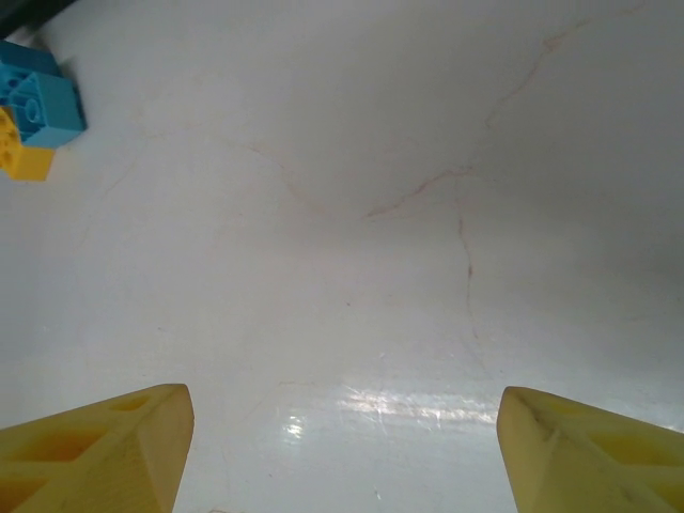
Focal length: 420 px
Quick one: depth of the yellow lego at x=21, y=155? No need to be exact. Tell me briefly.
Close to 25 cm.
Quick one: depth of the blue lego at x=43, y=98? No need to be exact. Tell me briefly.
Close to 23 cm.
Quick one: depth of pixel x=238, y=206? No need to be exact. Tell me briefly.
Close to 20 cm.
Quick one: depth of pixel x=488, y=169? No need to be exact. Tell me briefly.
Close to 14 cm.
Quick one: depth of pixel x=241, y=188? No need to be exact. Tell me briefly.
Close to 19 cm.
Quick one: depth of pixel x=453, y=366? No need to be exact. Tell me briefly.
Close to 15 cm.
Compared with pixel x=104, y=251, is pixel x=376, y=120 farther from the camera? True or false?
false
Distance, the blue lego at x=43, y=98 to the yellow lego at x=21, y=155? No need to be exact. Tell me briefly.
roughly 5 cm
